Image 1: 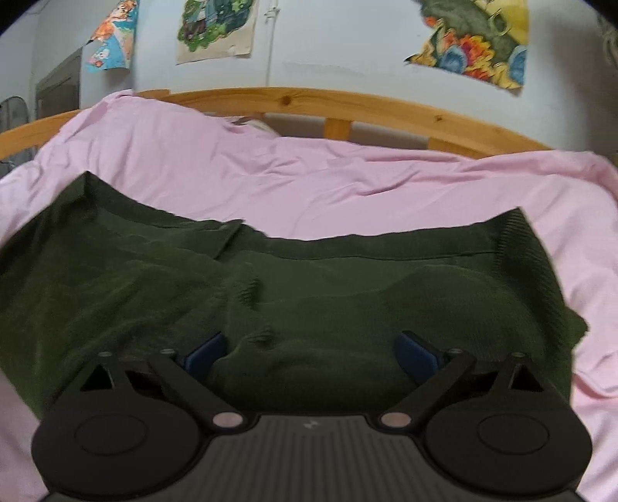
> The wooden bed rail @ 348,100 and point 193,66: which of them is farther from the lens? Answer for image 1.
point 193,66
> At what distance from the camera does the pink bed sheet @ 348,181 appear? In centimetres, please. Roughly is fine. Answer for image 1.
41
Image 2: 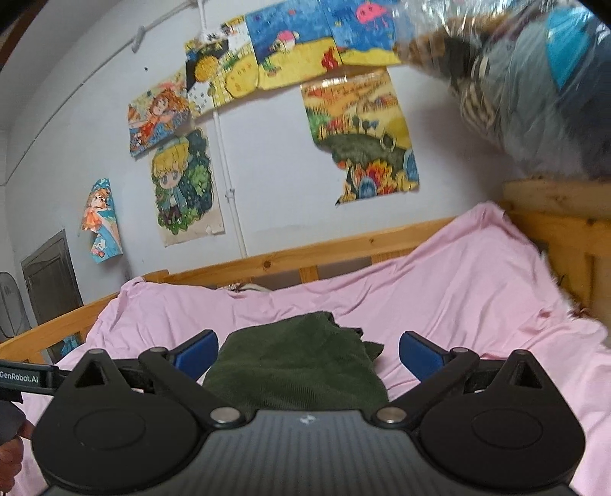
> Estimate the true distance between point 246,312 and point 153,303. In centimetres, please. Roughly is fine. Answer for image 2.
26
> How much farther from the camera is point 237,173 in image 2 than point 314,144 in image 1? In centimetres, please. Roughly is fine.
32
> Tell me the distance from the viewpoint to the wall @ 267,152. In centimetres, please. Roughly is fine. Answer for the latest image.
78
